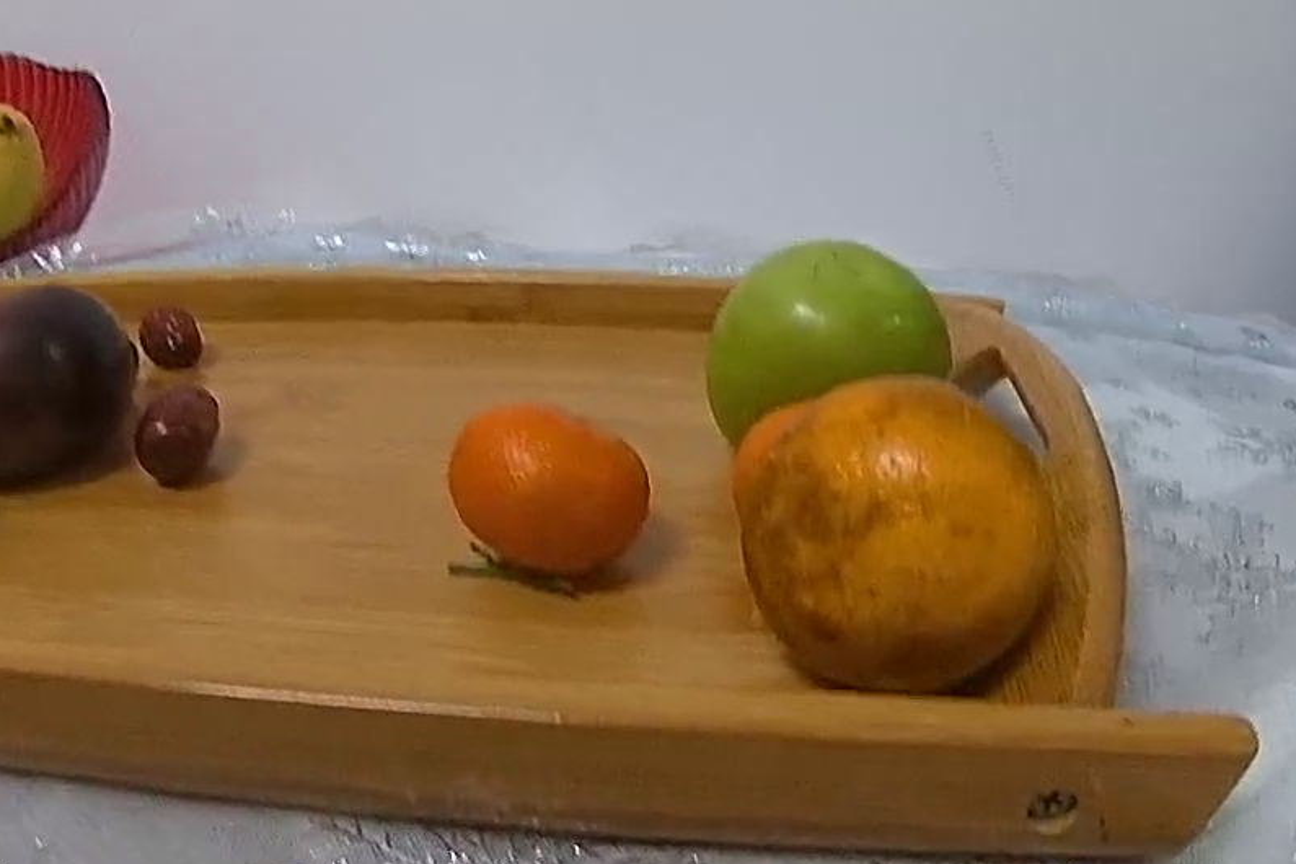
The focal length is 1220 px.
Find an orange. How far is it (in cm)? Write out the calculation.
Location: (894, 530)
Opposite edges: (786, 649), (1010, 432)
Span in pixels = √((1010 − 786)² + (649 − 432)²) = 312 px
Actual span ≈ 5.2 cm
Depth = focal length × actual span ÷ span in pixels = 1220 × 5.2 ÷ 312 = 20.3 cm
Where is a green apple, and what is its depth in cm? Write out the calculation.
Location: (822, 317)
Opposite edges: (706, 363), (928, 291)
Span in pixels = √((928 − 706)² + (363 − 291)²) = 233 px
Actual span ≈ 5.4 cm
Depth = focal length × actual span ÷ span in pixels = 1220 × 5.4 ÷ 233 = 28.3 cm
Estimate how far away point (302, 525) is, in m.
0.265
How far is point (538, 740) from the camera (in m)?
0.177
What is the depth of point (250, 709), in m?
0.178
